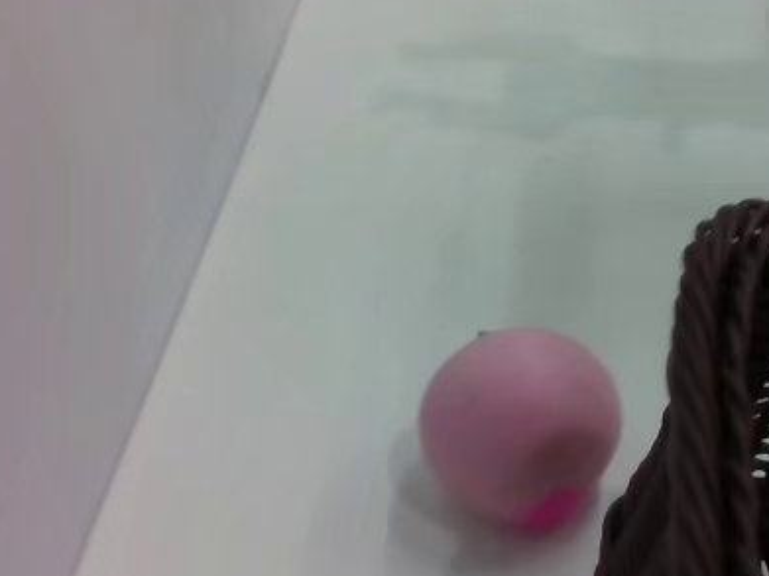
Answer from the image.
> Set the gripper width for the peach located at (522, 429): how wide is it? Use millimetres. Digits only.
62
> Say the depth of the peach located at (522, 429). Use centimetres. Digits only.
36.4
